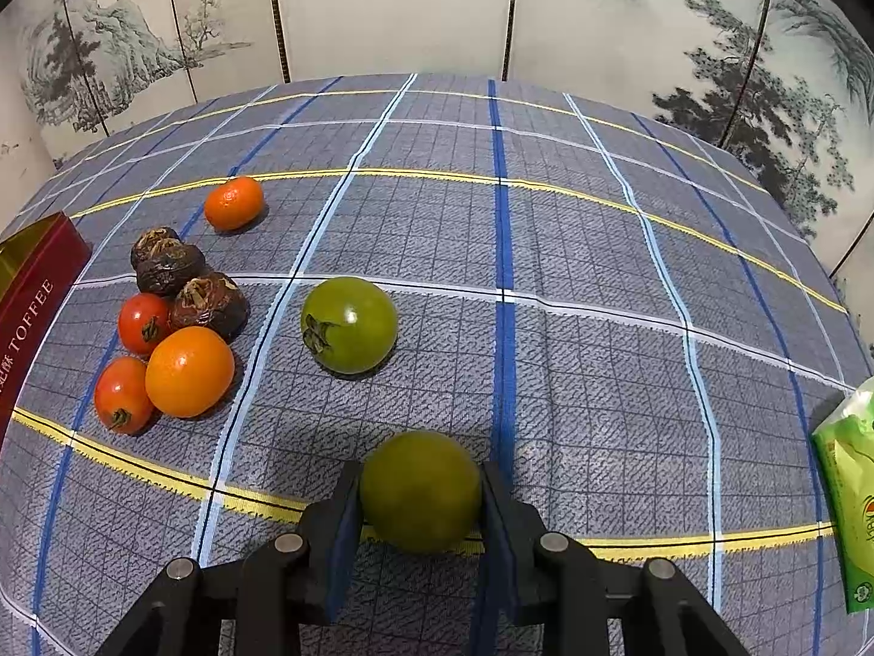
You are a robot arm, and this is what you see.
1. Seen from behind a backlit sign showing this photo, does the orange tomato at (190, 372) appear to the right or left of the green fruit at (420, 491)?
right
2. Someone told to hand over the right one of the orange tomato at (190, 372) and the green tomato at (350, 325), as seen in this photo, gives the orange tomato at (190, 372). Was that wrong?
yes
3. After mirroring the image top-to-bottom, which would appear higher, the orange tomato at (190, 372) or the green fruit at (420, 491)?
the green fruit
